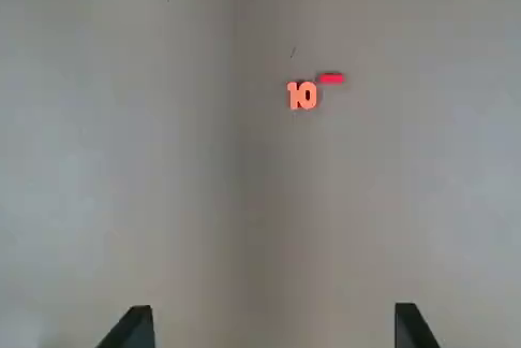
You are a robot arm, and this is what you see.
Across and up/down, how far is the small red bar from where the TCP is pointing? Slide 4.2 cm right and 11.9 cm up.
Could you estimate how far the small red bar is from the camera? Maybe 57.0 cm.
